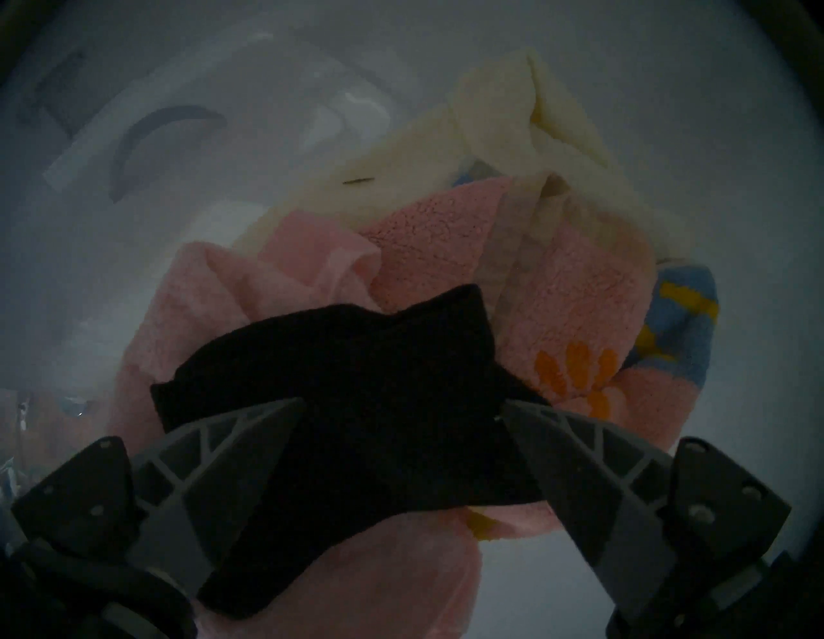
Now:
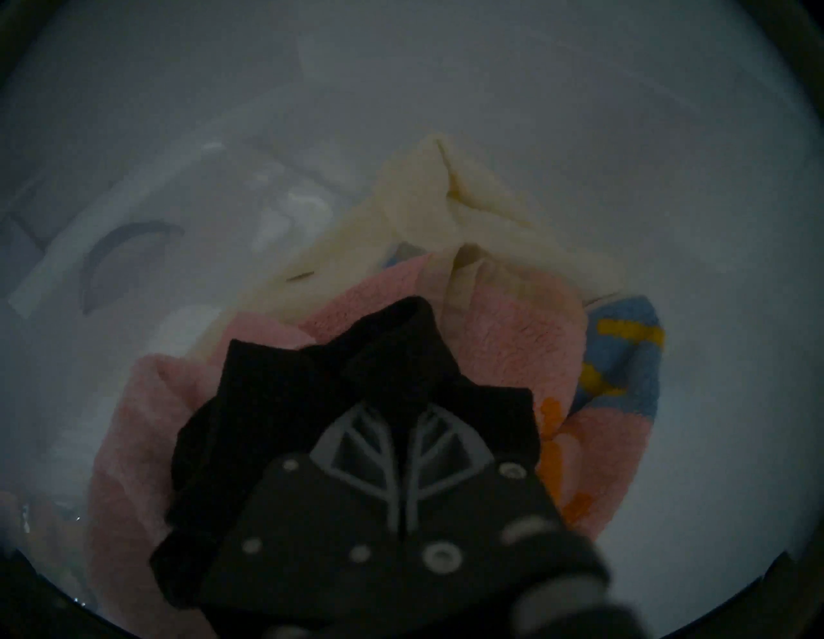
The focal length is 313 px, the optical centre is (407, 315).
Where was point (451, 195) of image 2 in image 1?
[533, 118]
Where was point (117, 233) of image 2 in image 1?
[153, 119]
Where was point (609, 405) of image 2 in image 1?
[661, 367]
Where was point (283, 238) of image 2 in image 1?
[335, 140]
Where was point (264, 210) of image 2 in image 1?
[315, 108]
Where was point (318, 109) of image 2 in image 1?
[381, 11]
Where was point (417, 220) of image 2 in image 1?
[496, 138]
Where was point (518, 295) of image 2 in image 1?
[596, 238]
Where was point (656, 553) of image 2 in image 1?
hidden
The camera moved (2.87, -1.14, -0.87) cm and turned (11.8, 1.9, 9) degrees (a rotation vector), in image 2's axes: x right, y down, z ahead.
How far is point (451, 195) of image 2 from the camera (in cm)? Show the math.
Same point in image 1: (533, 118)
Lens distortion: too large to triangulate
Depth by eye ≈ 23.9 cm
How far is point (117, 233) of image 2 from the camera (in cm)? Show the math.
Same point in image 1: (153, 119)
Lens distortion: too large to triangulate
Depth by eye ≈ 31.3 cm
